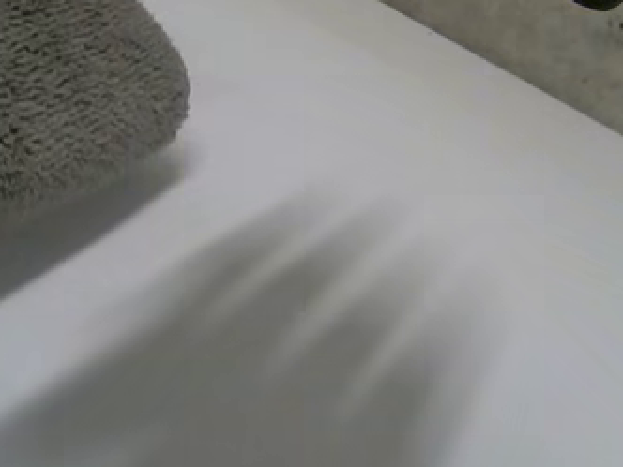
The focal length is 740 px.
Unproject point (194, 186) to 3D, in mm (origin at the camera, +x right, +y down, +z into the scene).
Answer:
(-56, -23, 355)

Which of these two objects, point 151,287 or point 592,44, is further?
point 592,44

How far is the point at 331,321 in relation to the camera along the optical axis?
12.73 inches

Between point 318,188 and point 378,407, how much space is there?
0.426 ft

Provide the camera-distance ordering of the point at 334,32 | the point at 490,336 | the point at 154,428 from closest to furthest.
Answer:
the point at 154,428 < the point at 490,336 < the point at 334,32

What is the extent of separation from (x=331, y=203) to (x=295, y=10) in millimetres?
242

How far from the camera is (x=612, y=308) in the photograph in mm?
400

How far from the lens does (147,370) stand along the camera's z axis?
27.5 cm

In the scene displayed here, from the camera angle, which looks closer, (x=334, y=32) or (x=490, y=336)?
(x=490, y=336)

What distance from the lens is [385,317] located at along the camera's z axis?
33.7 cm

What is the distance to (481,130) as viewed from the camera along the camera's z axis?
20.11 inches

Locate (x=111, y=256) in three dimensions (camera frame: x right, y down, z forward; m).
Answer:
(-0.083, 0.009, 0.307)

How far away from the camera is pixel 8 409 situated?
245 mm

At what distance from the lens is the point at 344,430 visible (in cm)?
28.6

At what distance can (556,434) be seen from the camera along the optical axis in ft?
1.056

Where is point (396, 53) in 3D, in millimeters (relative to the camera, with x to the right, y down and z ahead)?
(67, -141, 568)

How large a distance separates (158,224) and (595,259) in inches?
9.95

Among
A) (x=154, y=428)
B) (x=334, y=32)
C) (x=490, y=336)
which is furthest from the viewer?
(x=334, y=32)

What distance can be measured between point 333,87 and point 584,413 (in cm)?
25.1

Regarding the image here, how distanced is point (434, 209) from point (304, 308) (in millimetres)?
122

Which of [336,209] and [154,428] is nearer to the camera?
[154,428]

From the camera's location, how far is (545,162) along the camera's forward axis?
0.508 m

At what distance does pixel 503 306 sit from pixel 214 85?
0.669 feet
